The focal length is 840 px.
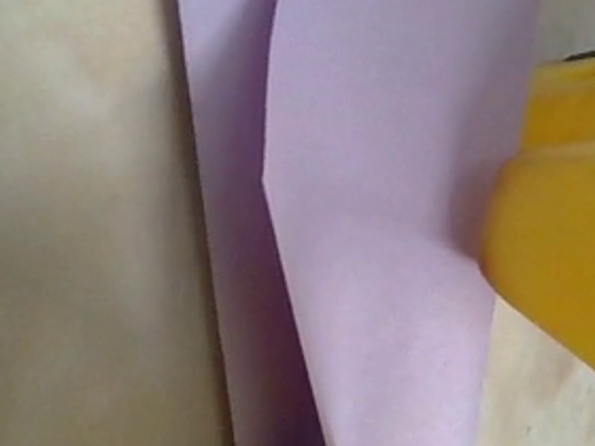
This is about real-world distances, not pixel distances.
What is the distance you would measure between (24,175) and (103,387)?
0.022 metres

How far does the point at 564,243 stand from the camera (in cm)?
8.6

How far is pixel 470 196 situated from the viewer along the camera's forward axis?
0.326 ft

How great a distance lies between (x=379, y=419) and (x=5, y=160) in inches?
2.06

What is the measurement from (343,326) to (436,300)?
14mm

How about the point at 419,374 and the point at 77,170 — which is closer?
the point at 77,170

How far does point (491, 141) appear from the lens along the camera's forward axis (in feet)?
0.332

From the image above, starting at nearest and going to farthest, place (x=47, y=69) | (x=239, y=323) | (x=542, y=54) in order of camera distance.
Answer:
1. (x=47, y=69)
2. (x=239, y=323)
3. (x=542, y=54)

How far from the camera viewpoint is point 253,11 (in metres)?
0.082

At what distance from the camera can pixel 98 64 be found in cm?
7.2

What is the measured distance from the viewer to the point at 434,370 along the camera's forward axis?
10.1 centimetres

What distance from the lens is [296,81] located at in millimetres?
84

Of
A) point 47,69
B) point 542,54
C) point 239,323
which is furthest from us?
point 542,54

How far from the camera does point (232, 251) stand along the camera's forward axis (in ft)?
0.286

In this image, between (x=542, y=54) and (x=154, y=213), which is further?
(x=542, y=54)

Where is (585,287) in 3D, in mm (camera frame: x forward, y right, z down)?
(85, 30, 7)

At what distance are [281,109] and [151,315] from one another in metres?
0.024

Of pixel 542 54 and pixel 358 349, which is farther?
pixel 542 54

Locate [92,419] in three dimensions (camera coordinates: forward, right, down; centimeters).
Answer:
(7.7, -1.9, 1.8)

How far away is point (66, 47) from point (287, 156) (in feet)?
0.082

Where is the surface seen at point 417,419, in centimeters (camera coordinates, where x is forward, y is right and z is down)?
(10.1, 1.4, 2.4)

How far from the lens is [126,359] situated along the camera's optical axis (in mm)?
79
